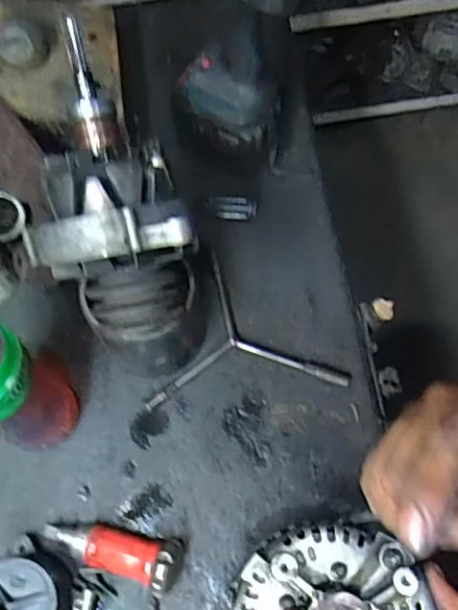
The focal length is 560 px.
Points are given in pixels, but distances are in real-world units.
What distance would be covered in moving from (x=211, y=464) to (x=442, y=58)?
1485 mm

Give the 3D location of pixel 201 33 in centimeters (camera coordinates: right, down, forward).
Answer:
(-4.0, -40.1, 88.2)

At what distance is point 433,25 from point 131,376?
55.75 inches

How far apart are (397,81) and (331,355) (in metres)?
1.305

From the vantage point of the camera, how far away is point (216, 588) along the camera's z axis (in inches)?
20.58

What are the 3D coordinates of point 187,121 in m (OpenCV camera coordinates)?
(-0.048, -0.214, 0.693)

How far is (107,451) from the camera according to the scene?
0.583 meters

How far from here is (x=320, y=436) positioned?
0.582 meters

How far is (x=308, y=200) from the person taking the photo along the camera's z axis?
70.1cm

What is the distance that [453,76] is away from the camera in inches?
65.73

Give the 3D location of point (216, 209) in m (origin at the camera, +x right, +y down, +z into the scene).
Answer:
(-0.014, -0.108, 0.679)

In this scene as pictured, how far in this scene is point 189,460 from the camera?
578mm

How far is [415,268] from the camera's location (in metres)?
1.674

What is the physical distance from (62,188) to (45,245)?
4.5 cm

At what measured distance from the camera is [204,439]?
0.587 metres

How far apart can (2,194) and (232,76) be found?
0.968 feet

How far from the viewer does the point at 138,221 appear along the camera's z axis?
0.417 m
